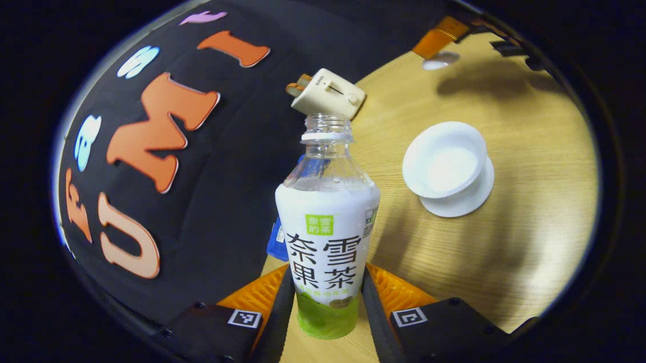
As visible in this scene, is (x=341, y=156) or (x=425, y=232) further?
(x=425, y=232)

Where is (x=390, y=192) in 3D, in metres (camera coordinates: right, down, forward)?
(0.107, 0.019, 0.276)

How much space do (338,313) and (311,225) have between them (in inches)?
3.50

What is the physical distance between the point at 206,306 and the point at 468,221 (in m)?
0.23

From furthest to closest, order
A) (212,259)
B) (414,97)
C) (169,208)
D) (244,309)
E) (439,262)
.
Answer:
(212,259), (169,208), (414,97), (439,262), (244,309)

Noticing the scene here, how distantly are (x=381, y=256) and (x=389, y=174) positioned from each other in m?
0.15

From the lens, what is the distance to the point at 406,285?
0.301 feet

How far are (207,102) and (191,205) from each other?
0.39m

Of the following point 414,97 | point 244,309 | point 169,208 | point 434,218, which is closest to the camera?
point 244,309

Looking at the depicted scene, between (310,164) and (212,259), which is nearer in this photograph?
(310,164)

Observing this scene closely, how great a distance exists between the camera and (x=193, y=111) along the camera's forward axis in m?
0.44

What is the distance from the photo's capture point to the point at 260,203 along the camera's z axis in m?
0.59

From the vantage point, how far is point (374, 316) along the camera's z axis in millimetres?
69

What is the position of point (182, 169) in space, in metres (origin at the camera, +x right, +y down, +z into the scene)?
(-0.440, -0.049, 0.445)

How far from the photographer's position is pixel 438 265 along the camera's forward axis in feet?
0.50

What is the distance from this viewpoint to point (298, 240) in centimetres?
9.2

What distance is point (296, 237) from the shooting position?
0.301 ft

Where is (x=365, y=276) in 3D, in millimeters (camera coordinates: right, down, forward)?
(31, 79, 115)

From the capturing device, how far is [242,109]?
54.3cm

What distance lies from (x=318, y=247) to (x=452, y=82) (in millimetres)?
374

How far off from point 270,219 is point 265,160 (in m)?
0.23

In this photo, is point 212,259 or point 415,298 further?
point 212,259

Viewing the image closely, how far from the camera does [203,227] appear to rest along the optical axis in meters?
0.48
